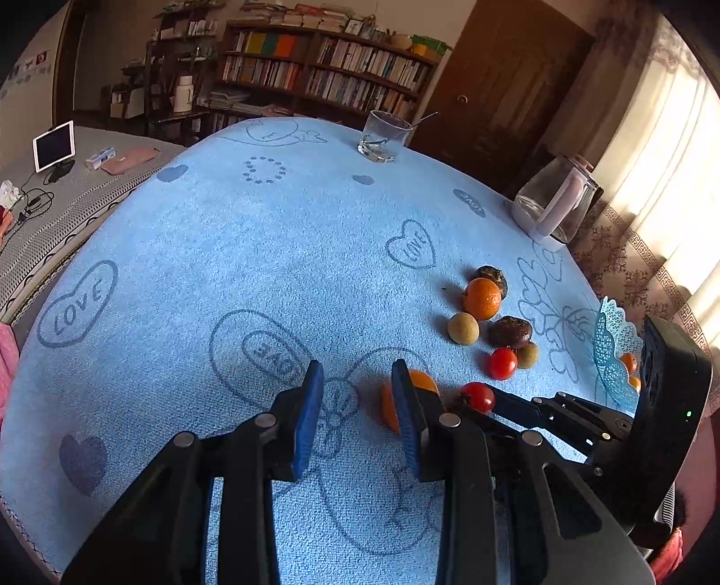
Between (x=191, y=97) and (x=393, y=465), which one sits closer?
(x=393, y=465)

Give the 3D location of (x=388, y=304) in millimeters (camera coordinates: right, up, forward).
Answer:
(25, -7, 222)

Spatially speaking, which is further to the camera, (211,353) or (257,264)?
(257,264)

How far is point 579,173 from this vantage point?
1.137 feet

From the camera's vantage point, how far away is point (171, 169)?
0.736 ft

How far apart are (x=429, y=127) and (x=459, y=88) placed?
38.9 cm

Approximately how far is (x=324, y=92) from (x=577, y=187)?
1840 millimetres

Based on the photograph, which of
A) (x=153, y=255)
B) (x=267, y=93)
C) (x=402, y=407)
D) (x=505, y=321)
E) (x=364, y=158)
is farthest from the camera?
(x=267, y=93)

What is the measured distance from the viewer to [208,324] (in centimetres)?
15.5

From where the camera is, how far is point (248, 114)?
1.658 m

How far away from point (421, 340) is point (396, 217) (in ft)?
0.527

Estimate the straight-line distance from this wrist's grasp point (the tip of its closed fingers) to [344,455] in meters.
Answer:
0.053

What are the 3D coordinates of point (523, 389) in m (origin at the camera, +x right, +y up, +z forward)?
(0.152, -0.085, 0.211)

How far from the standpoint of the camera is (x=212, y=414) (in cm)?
12.3

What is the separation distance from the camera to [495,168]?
1.738m

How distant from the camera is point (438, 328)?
225 mm

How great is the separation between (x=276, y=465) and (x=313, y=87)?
213.1 cm

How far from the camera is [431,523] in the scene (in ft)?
0.386

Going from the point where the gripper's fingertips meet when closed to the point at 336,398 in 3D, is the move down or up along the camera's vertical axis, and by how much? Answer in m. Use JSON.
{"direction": "down", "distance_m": 0.026}

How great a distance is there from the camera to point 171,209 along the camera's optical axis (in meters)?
0.197

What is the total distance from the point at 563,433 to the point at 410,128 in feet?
1.473

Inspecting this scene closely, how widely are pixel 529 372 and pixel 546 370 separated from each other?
0.108 ft

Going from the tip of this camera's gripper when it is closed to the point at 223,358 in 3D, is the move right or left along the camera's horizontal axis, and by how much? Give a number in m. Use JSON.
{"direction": "left", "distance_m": 0.078}

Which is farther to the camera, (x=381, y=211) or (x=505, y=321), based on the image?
(x=381, y=211)

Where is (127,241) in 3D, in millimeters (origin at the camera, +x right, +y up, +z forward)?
(-184, 44, 162)

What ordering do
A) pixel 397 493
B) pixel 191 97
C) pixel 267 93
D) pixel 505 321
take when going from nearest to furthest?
pixel 397 493
pixel 505 321
pixel 191 97
pixel 267 93

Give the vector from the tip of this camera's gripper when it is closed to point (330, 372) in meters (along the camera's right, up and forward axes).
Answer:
(-0.016, -0.013, 0.037)
